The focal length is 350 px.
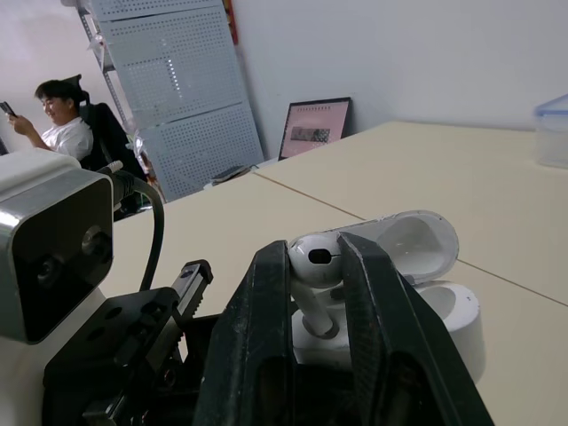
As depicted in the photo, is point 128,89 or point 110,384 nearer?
point 110,384

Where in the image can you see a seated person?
(65, 129)

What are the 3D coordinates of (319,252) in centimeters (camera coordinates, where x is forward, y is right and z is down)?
(9.0, 0.9, 1.0)

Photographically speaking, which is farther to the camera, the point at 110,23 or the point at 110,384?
the point at 110,23

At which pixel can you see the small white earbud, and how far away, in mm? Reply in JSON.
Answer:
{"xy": [317, 259], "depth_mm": 90}

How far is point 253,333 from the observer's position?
62mm

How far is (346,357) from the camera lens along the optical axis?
95mm

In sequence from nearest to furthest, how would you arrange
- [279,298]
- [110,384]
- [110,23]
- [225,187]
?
1. [279,298]
2. [110,384]
3. [225,187]
4. [110,23]

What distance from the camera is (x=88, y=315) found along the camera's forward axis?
0.122 meters

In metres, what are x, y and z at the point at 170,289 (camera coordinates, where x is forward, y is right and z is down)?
(0.137, -0.045, 0.029)

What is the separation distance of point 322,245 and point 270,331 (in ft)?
0.113

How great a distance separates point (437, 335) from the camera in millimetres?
63

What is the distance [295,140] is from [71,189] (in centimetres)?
104.5

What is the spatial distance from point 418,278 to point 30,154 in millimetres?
121

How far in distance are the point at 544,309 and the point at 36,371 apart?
0.310 metres

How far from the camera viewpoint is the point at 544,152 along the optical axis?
0.473 meters

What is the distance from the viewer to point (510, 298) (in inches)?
10.74

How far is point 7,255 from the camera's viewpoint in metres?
0.076

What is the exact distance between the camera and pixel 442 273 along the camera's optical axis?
0.103 meters
